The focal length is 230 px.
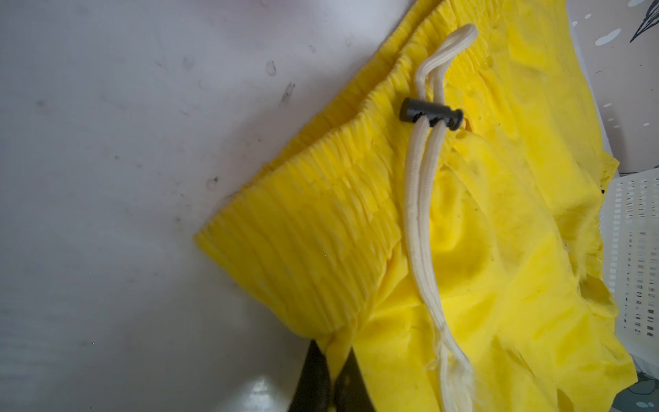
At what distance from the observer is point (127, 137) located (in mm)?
68

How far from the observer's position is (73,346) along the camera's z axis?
2.42 inches

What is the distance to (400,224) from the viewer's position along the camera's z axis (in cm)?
10.9

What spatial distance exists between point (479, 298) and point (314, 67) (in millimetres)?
146

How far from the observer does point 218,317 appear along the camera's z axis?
8.1cm

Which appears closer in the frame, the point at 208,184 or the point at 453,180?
the point at 208,184

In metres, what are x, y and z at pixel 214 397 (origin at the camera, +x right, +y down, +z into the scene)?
(-0.039, 0.064, 0.080)

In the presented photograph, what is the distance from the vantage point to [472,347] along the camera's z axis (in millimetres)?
135

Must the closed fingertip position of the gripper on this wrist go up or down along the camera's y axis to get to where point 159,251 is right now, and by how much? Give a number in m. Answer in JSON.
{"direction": "up", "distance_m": 0.036}

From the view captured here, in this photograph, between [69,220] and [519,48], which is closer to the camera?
[69,220]

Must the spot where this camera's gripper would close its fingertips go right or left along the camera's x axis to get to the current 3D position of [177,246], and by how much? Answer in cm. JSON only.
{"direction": "left", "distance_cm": 4.8}

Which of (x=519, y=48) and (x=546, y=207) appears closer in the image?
(x=546, y=207)

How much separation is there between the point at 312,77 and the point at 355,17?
0.042m

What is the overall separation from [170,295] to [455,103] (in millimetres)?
174

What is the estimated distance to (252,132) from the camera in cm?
8.7

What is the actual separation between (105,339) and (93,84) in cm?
6.6

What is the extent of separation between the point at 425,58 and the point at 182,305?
154 millimetres

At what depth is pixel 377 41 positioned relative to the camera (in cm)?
12.2

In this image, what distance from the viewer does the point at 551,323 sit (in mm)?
192

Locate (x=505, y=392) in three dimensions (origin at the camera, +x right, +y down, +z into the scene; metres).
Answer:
(0.115, 0.116, 0.149)

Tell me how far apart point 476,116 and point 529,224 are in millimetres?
83

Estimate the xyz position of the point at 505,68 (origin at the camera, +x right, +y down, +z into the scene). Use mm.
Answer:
(149, -103, 194)

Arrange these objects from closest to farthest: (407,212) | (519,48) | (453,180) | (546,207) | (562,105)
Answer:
1. (407,212)
2. (453,180)
3. (546,207)
4. (519,48)
5. (562,105)

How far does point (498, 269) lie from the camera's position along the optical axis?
0.133m

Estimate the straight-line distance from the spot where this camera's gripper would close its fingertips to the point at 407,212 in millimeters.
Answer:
61

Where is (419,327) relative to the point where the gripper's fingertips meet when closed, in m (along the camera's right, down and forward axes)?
(0.047, 0.009, 0.023)

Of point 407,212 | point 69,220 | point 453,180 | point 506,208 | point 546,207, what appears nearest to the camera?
point 69,220
